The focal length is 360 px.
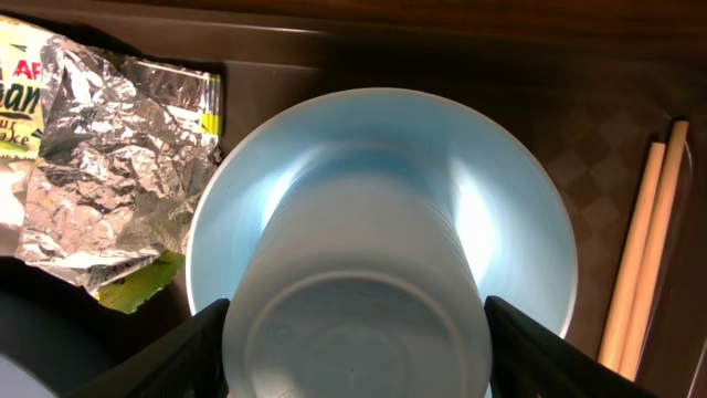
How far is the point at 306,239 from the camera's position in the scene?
0.249 ft

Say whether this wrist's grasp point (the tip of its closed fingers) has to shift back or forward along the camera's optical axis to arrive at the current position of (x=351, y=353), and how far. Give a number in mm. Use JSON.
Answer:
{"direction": "back", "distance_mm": 24}

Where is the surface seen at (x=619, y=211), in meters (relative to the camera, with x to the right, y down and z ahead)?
(0.112, 0.006, 0.148)

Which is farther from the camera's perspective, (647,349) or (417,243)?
(647,349)

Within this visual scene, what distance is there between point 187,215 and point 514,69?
14.0 cm

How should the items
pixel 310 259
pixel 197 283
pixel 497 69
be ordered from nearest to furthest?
pixel 310 259, pixel 197 283, pixel 497 69

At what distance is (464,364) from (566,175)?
0.363 ft

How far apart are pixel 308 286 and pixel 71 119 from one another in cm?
13.3

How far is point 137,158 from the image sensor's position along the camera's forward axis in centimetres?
14.5

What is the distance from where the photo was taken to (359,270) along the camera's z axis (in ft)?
0.23

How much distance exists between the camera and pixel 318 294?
0.227 feet

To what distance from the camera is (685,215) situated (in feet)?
0.47

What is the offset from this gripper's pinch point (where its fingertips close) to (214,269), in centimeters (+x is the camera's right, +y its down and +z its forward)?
(-4.3, -1.2, 2.0)

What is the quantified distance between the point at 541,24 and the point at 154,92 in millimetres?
155

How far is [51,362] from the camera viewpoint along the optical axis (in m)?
0.13

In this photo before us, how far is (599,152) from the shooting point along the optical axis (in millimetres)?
144

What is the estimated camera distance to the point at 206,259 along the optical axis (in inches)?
4.43

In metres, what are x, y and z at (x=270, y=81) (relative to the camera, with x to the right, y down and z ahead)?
(-0.033, -0.047, 0.145)

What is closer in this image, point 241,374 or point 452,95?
point 241,374

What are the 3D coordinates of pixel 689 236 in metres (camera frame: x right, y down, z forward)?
(0.140, 0.016, 0.146)

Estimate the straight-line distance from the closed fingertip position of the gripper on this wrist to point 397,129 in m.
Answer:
0.06

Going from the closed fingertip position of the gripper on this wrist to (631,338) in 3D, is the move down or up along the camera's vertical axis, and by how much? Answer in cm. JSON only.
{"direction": "down", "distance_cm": 2.6}

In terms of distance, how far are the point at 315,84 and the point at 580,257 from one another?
13.4 cm

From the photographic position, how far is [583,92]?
14.0cm

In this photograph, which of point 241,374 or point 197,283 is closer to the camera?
point 241,374

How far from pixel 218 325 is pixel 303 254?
30 mm

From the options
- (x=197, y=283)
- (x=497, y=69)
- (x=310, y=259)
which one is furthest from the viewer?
(x=497, y=69)
